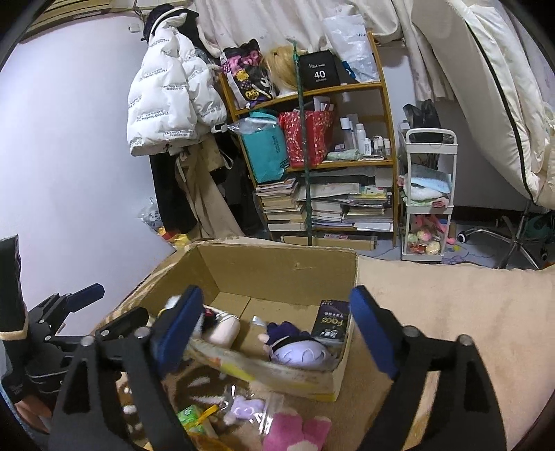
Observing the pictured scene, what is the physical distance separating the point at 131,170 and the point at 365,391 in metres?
1.35

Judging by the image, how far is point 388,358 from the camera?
63mm

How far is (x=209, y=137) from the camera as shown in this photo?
98.3 cm

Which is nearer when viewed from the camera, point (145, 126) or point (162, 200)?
point (145, 126)

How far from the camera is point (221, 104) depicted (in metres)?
0.81

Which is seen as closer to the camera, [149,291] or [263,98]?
[149,291]

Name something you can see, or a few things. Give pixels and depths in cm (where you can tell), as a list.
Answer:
- pink plush (295,430)
- purple plush (298,350): 19.0 cm

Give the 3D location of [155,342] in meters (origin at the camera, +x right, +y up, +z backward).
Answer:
(-0.045, -0.041, -0.062)

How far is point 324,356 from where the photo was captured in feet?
0.61

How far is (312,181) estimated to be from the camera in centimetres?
100.1

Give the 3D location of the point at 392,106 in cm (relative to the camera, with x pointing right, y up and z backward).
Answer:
(57.0, 60.8, -81.0)

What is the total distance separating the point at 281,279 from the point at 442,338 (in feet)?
0.80

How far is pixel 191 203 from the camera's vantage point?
106.4 cm

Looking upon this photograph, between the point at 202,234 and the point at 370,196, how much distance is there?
90.0 cm

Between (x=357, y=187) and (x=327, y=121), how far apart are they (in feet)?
1.06

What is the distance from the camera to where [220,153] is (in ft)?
3.41

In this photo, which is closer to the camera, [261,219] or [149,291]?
[149,291]

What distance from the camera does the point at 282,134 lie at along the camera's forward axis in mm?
873
